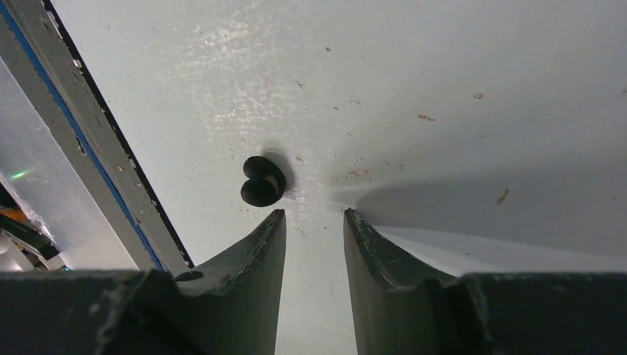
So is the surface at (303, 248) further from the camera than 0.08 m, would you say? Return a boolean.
true
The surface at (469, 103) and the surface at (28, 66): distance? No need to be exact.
0.32 m
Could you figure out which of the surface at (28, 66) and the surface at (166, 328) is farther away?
The surface at (28, 66) is the farther one.
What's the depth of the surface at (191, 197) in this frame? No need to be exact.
Depth: 0.23 m.
